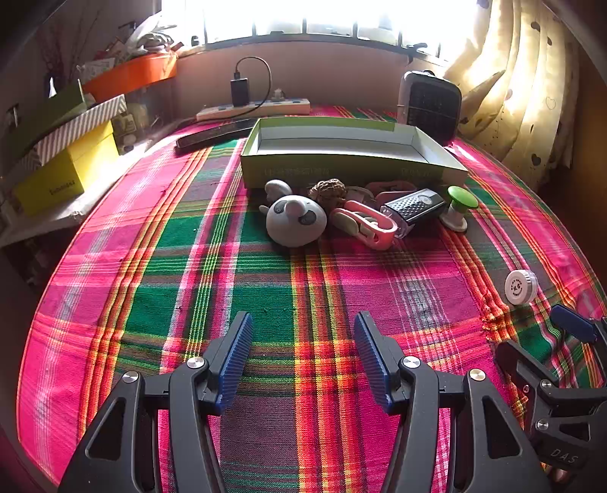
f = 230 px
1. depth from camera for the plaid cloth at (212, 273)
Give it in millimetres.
It's about 147 millimetres away.
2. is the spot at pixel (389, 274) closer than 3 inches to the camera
no
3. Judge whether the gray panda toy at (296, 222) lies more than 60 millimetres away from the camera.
yes
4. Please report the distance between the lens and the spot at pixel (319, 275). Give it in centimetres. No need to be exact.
15 centimetres, roughly.
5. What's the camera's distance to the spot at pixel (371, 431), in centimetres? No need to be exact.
I'd say 8 centimetres.
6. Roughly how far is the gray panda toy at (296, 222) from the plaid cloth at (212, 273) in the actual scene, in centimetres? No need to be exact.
7 centimetres
